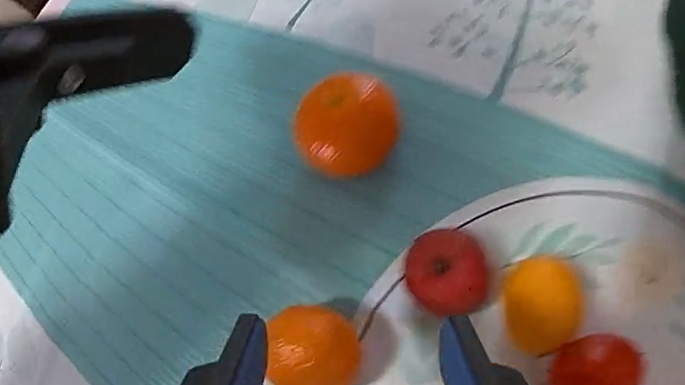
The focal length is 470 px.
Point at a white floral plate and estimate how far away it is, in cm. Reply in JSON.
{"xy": [666, 283], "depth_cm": 16.0}
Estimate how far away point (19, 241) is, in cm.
26.7
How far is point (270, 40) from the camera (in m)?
0.26
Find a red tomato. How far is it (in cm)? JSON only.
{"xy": [599, 370], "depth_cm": 13.5}
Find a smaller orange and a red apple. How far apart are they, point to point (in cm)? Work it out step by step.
Smaller orange: pixel (348, 122), depth ≈ 18.6 cm
Red apple: pixel (446, 263), depth ≈ 16.2 cm
Offset across the image ≈ 6.4 cm
Depth offset = 18.6 - 16.2 = 2.4 cm
Total distance = sqrt(offset across the image^2 + depth offset^2) = sqrt(6.4^2 + 2.4^2) = 6.8 cm
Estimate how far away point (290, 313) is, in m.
0.17
